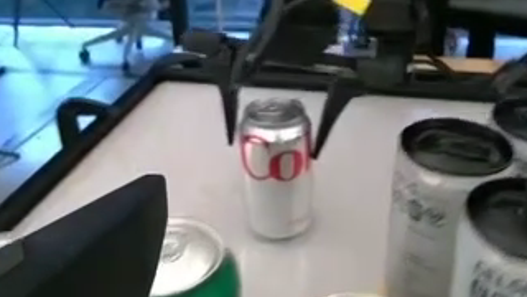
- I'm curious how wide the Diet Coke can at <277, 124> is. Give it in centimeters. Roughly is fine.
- I'd say 6 centimeters.
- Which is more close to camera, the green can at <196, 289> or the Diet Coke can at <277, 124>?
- It looks like the green can is nearer.
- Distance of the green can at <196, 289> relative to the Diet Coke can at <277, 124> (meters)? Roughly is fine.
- I'd say 0.24 meters.
